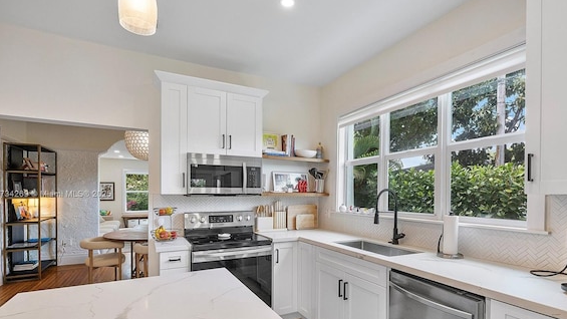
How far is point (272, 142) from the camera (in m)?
3.596
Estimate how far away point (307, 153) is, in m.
3.590
